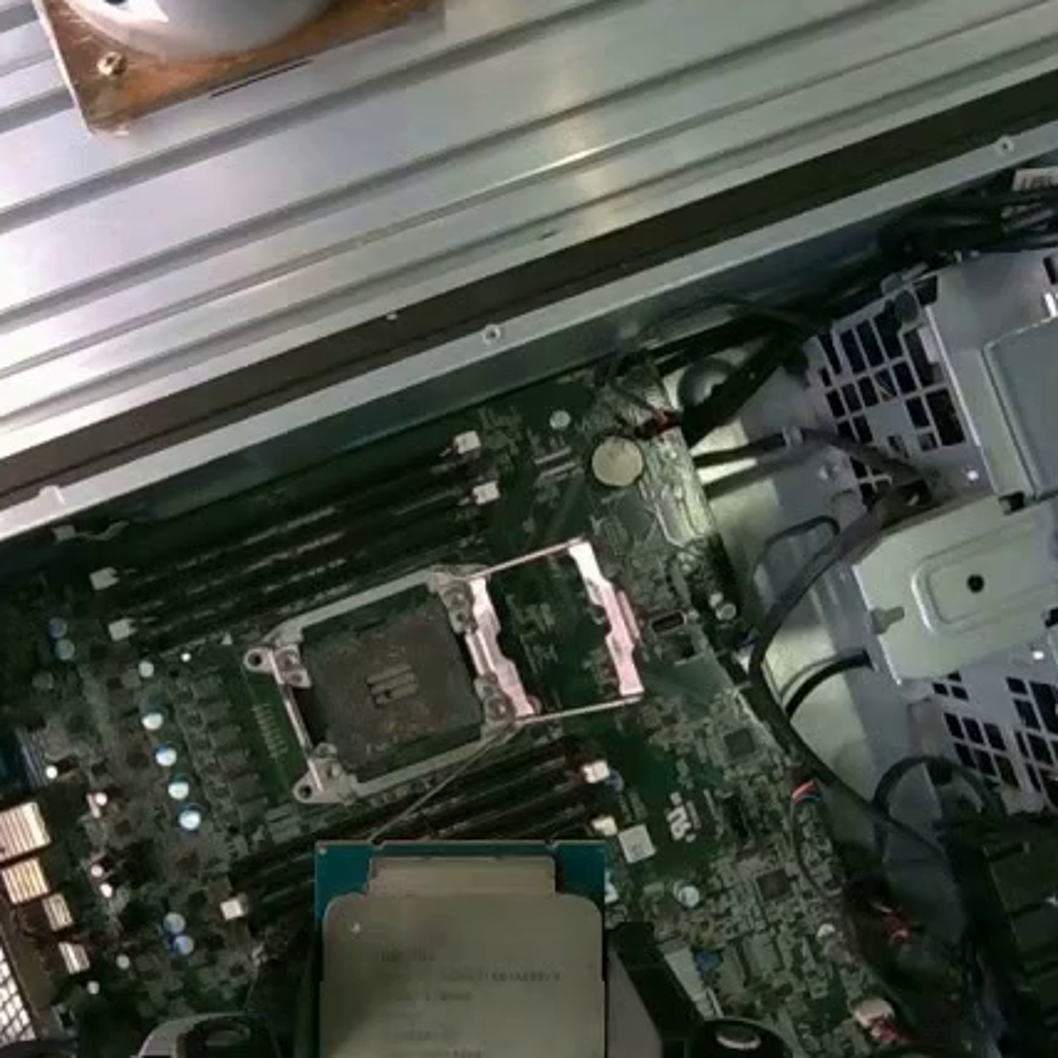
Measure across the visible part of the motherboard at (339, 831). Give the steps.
Physical span ~ 29.5 cm
Opposite edges: (19, 928), (747, 709)
Apparent span = sqrt((747 - 19)**2 + (928 - 709)**2) = 760 px
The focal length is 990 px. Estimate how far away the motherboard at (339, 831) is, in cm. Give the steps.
Depth = focal length * physical span / apparent span = 990 * 29.5 / 760 = 38.4 cm
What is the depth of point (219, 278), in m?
0.410
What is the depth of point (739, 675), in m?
0.393
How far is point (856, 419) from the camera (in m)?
0.385
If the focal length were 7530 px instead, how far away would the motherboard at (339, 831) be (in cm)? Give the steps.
Depth = focal length * physical span / apparent span = 7530 * 29.5 / 760 = 292.3 cm
